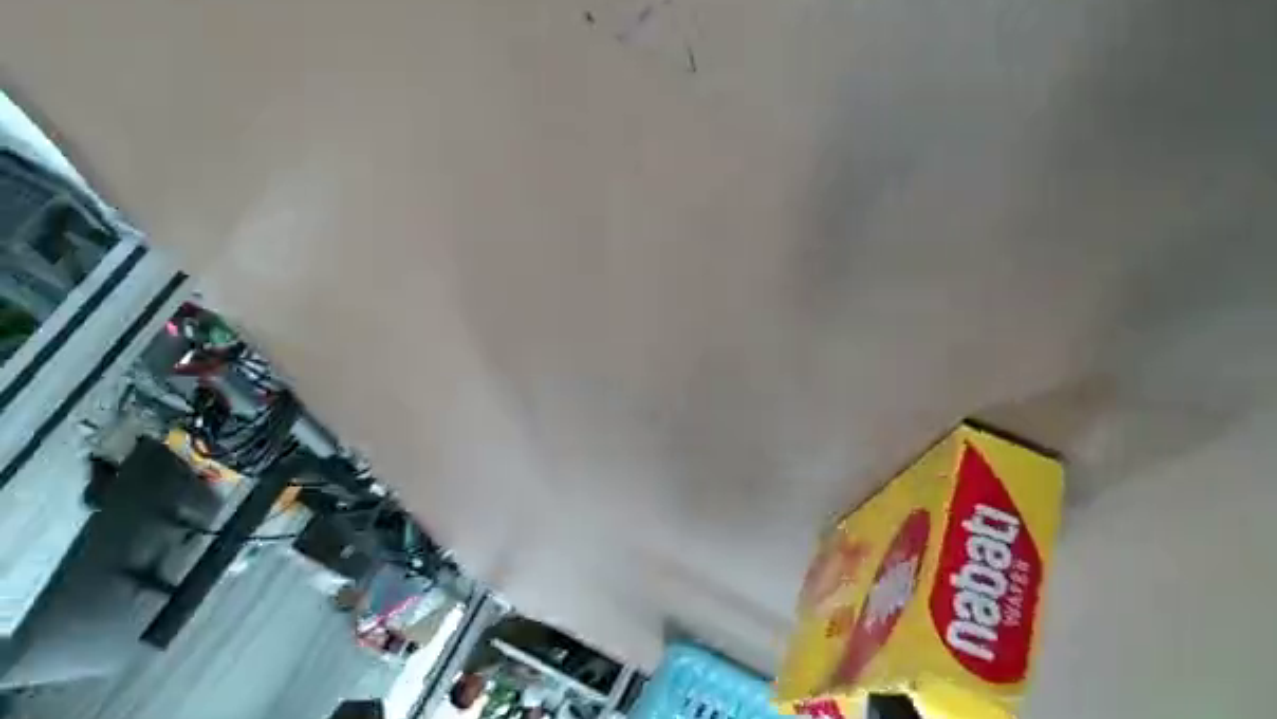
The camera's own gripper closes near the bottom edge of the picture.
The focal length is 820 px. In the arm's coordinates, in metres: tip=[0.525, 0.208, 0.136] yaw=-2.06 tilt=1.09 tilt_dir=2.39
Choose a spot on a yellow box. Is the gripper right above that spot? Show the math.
Yellow box: at (941, 591)
Where the gripper would land: (887, 193)
Error right in the picture ≈ 0.060 m
Error up in the picture ≈ -0.083 m
Picture right, in the arm's axes = (cos(yaw), sin(yaw)) = (cos(-2.06), sin(-2.06)) = (-0.470, -0.883)
Picture up, in the arm's axes = (-sin(yaw), cos(yaw)) = (0.883, -0.470)
Move = error right * picture right + error up * picture up = 0.060 * (-0.470, -0.883) + (-0.083) * (0.883, -0.470) = (-0.101, -0.014) m
Target = tip + move = (0.525, 0.208) + (-0.101, -0.014) = (0.424, 0.194) m
Distance to move = sqrt((-0.101)^2 + (-0.014)^2) = 0.102 m
Lined up (within 0.02 m)? 0.102 >= 0.02, so no
